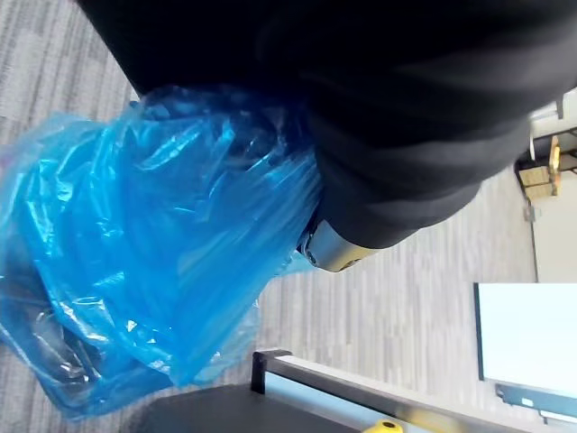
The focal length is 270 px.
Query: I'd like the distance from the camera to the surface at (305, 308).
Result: 89.9 centimeters
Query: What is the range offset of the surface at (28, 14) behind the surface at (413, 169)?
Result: 42.8 centimeters
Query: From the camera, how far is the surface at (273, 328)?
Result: 80.7 centimeters
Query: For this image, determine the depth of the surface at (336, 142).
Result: 6.8 centimeters
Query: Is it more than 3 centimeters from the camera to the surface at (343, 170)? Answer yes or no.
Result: yes
